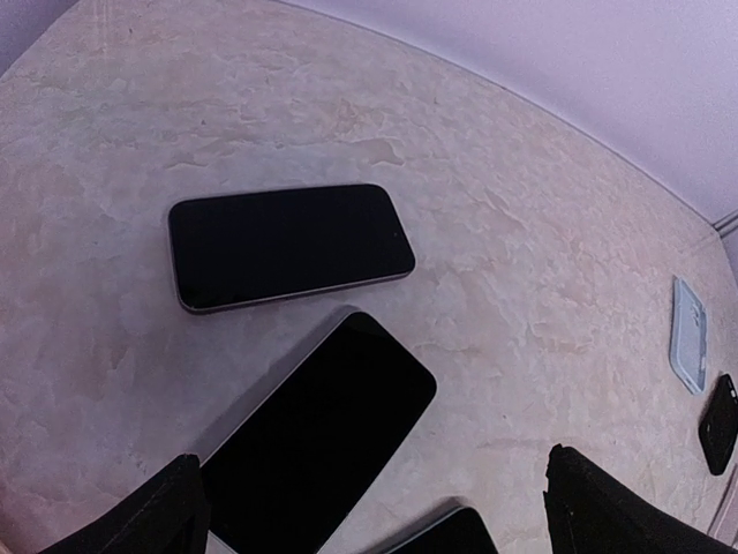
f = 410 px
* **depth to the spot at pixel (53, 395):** 0.155 m
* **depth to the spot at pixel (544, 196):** 0.376 m
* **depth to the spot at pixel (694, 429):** 0.333 m
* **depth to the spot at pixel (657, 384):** 0.332 m
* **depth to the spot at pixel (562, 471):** 0.086 m
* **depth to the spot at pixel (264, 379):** 0.205 m
